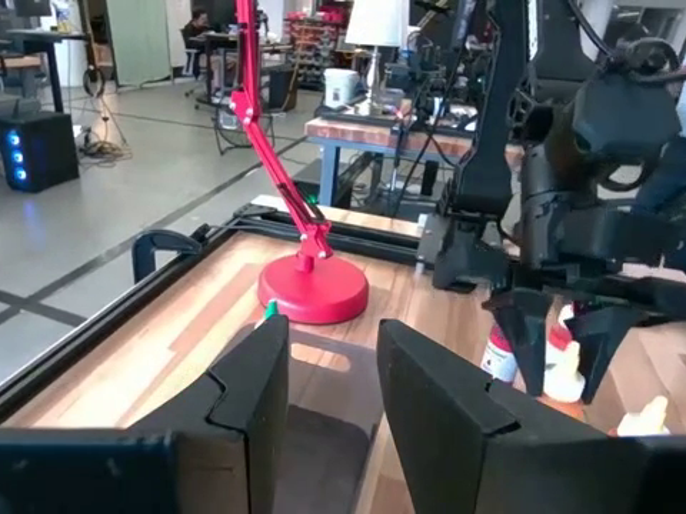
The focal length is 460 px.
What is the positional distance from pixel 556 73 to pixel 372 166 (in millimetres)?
2419

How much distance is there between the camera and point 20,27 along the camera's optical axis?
348.1 centimetres

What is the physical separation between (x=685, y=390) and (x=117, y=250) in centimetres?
265.2

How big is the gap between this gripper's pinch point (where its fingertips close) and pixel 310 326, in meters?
0.464

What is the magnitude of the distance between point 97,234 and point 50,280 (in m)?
0.565

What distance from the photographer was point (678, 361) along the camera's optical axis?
1.917 feet

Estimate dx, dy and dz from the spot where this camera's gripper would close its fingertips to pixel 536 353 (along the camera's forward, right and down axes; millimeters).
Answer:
(246, 142, 52)

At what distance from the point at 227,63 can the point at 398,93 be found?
14.363 feet

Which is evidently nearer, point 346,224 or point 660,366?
point 660,366

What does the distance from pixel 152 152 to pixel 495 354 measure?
460.6 centimetres

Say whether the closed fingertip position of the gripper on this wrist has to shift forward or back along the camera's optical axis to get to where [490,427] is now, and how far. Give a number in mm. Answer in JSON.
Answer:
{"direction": "back", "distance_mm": 47}

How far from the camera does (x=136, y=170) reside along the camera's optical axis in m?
3.888

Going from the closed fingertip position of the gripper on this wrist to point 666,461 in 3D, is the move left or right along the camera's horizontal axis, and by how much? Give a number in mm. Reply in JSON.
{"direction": "right", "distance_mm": 25}

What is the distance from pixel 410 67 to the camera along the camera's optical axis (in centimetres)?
218.0

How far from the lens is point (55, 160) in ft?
10.902

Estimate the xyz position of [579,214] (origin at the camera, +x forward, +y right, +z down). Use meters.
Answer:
(0.344, 0.167, -0.030)

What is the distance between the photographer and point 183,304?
574mm

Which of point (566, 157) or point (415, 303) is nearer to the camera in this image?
point (566, 157)

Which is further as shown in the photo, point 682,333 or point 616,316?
point 682,333

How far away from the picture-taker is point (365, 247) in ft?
2.494

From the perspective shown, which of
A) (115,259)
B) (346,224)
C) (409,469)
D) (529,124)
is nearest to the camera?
(409,469)

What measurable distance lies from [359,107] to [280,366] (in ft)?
6.821

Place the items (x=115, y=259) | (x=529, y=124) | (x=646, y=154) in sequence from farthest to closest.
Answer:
(x=115, y=259)
(x=529, y=124)
(x=646, y=154)

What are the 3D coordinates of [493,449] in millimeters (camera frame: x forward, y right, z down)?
(61, 19, 25)

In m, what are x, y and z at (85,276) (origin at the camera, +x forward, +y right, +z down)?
(2.284, -1.341, 0.100)

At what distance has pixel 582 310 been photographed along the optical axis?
1.245 feet

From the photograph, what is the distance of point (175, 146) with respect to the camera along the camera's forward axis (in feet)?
15.455
